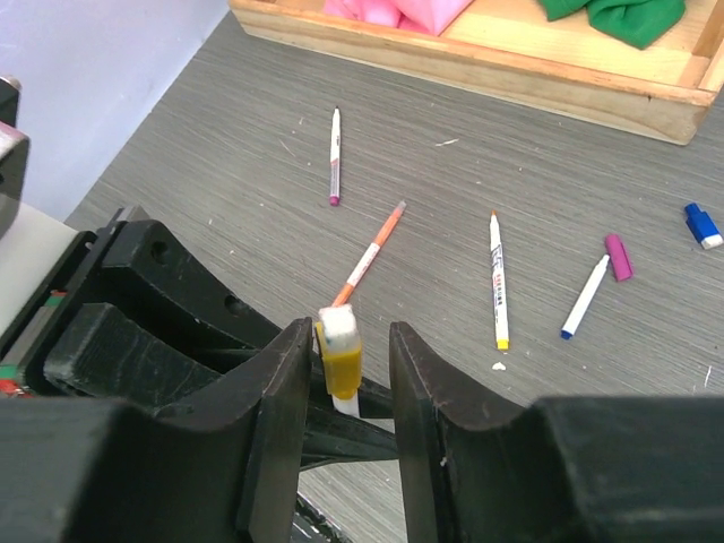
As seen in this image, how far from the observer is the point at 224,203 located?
0.540 m

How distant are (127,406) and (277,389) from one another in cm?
5.1

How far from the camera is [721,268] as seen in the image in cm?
35.8

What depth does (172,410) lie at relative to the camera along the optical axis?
73 mm

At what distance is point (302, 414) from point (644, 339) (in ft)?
1.140

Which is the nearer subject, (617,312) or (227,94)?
(617,312)

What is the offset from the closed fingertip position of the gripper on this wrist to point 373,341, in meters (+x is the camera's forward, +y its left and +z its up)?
(0.275, -0.019, -0.044)

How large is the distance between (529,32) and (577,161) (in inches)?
6.73

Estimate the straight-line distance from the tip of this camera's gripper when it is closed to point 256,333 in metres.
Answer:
0.037

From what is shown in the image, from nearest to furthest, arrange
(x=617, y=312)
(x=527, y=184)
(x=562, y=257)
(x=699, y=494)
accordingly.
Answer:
(x=699, y=494)
(x=617, y=312)
(x=562, y=257)
(x=527, y=184)

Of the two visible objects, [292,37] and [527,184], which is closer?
[527,184]

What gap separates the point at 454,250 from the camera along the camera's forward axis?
0.432 m

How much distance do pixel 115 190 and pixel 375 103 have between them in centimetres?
37.3

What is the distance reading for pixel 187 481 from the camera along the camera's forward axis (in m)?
0.048

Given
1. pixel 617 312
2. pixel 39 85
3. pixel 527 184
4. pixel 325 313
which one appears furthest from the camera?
pixel 39 85

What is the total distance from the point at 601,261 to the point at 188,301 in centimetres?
35.7

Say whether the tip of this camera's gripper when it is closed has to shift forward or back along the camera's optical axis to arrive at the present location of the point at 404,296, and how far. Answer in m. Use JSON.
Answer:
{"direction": "forward", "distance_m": 0.281}

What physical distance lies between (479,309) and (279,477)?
0.346m

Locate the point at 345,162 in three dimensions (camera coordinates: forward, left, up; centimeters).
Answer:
(50.6, 1.2, 13.0)

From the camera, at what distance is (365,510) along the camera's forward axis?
0.376 meters

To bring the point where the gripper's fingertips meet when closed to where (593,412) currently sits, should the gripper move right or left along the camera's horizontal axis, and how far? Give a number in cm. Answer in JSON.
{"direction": "right", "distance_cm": 2.0}

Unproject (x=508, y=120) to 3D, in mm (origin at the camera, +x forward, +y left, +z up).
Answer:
(463, -160, 163)

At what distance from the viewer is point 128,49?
24.88 inches

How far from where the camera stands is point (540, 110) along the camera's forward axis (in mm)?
456

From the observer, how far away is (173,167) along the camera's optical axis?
587 millimetres

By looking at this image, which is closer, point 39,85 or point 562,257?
point 562,257

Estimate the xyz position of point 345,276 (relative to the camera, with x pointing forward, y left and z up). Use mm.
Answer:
(457, 11, 0)
